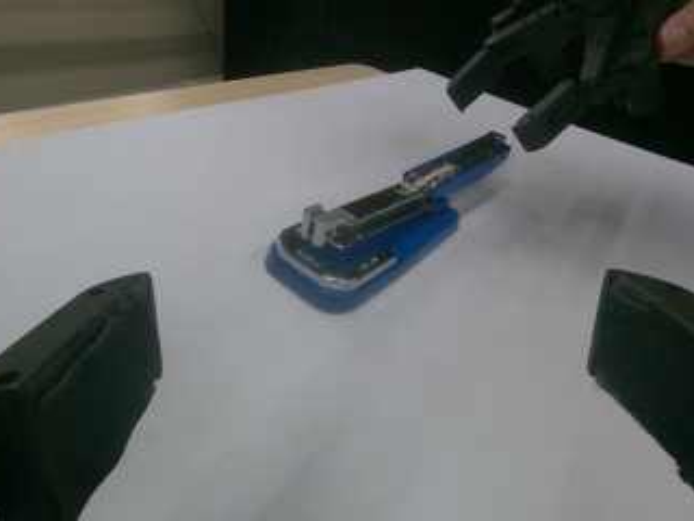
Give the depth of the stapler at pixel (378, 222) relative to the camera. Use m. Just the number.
0.257
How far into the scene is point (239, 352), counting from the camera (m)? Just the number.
0.201
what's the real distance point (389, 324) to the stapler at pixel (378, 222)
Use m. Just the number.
0.058
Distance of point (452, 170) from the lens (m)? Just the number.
0.314
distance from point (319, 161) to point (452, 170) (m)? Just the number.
0.103
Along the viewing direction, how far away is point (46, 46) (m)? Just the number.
1.231
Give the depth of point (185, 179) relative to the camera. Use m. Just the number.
0.303
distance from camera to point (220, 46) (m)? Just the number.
1.603
